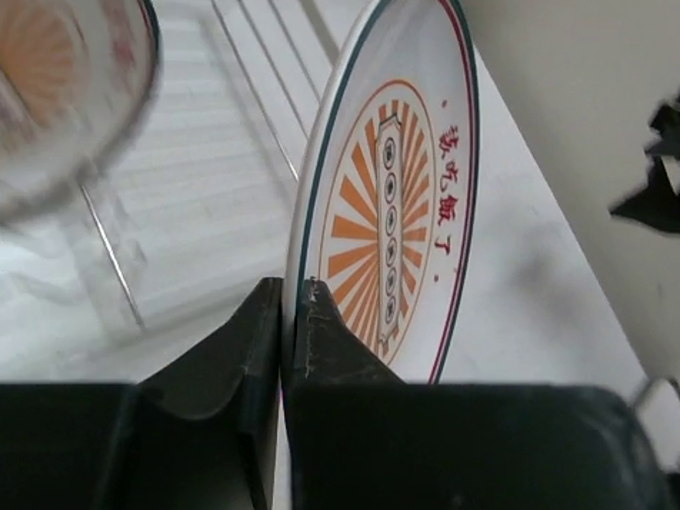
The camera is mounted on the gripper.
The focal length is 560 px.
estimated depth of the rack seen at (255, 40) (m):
0.58
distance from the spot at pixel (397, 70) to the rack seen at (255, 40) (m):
0.46
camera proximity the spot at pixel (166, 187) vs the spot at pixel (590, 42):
spot at pixel (166, 187)
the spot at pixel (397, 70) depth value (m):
0.17
